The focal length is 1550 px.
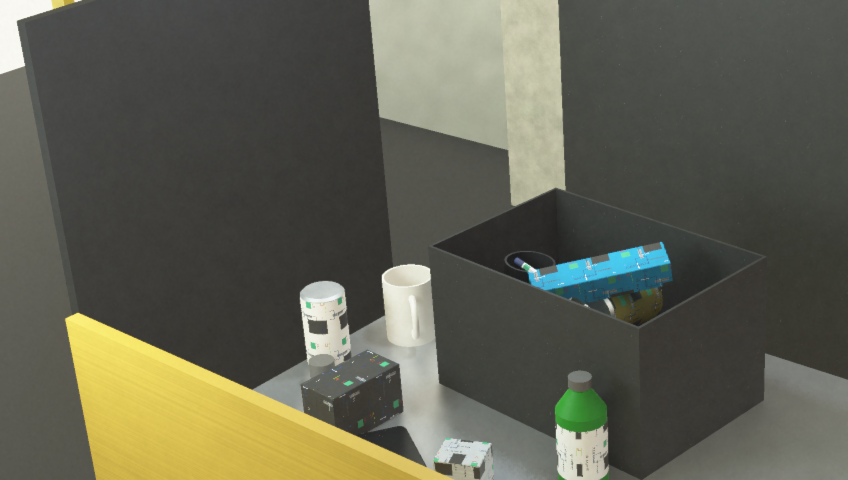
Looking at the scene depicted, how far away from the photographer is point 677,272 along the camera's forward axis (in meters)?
2.180

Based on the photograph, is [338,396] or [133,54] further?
[133,54]

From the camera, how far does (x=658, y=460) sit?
6.579 feet

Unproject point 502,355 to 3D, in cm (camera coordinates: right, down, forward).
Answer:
(10.7, 15.7, 211.9)

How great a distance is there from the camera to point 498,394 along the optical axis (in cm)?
215.5

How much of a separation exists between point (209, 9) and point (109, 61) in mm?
193

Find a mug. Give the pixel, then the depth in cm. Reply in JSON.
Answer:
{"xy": [408, 305], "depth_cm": 232.9}

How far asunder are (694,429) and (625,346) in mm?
196

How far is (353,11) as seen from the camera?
2561mm

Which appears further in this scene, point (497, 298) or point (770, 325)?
point (770, 325)

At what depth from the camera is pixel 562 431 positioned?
6.401ft

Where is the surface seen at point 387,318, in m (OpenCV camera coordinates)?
(-0.055, 0.119, 2.363)

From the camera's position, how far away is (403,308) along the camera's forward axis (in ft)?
7.650

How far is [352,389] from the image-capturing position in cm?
210.1

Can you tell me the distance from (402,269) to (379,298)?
403 mm

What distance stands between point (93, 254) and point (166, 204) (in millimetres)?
145

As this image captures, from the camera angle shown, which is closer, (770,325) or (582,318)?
(582,318)

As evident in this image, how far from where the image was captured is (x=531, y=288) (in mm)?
2025

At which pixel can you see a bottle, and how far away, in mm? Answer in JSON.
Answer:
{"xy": [581, 431], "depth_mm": 1937}
